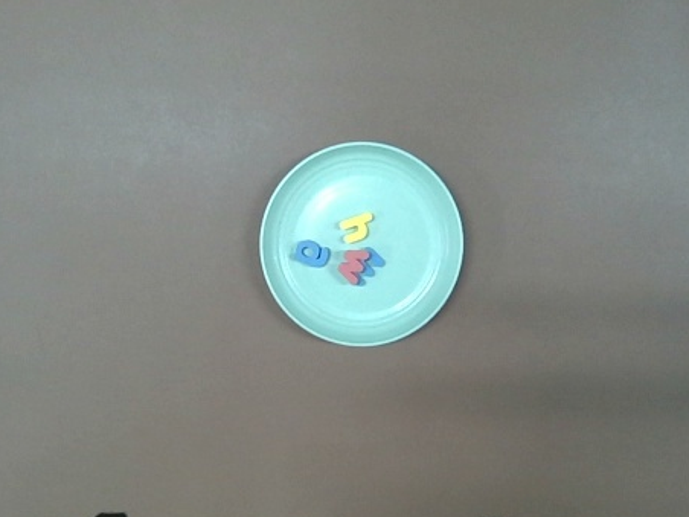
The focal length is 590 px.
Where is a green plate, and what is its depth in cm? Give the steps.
Pixel: (403, 255)
Edge pixels: (290, 173), (433, 316)
Size in pixels = sqrt((433 - 290)^2 + (316 - 173)^2) = 202 px
Actual size: about 19.9 cm
Distance = focal length * actual size / size in pixels = 590 * 19.9 / 202 = 58.1 cm
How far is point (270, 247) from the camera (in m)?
0.59
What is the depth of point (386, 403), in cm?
63.8
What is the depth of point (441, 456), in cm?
64.9
